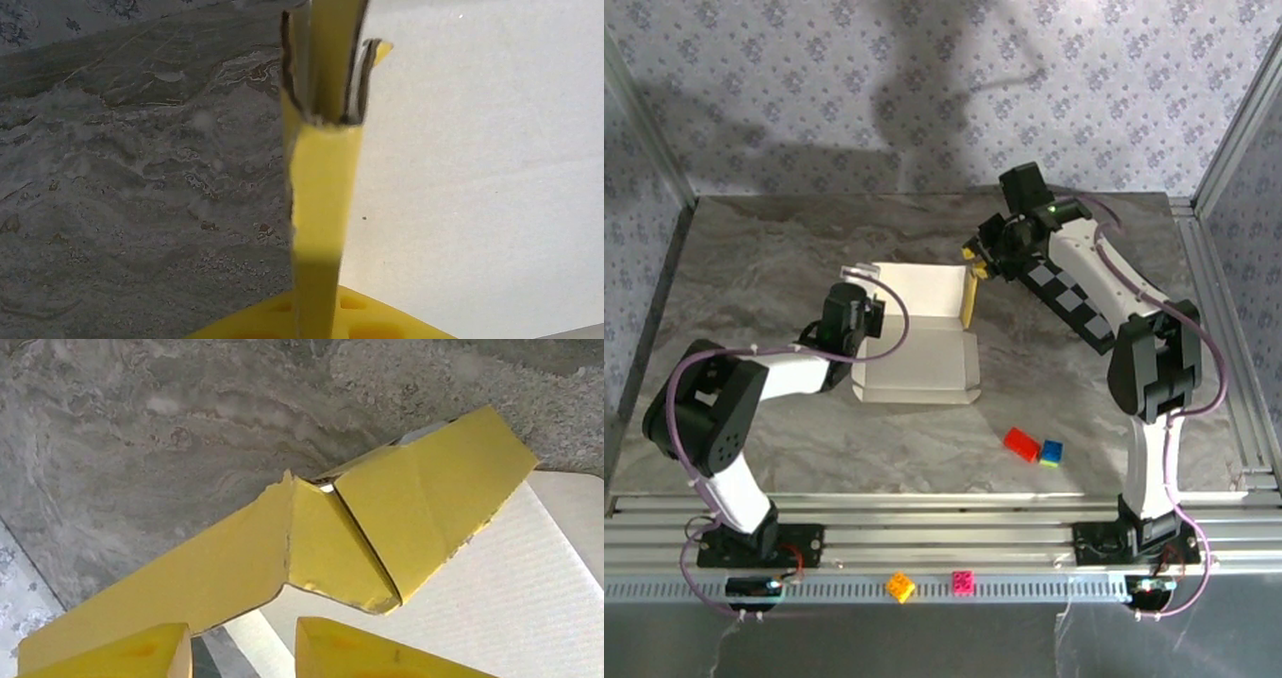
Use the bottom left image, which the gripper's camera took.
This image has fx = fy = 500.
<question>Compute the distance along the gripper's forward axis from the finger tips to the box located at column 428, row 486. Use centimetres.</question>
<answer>Counting only the direction the gripper points, the box located at column 428, row 486 is ahead of the jaw tips by 5.9 cm.</answer>
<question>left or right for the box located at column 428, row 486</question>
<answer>To center on the box located at column 428, row 486, the arm must translate right.</answer>
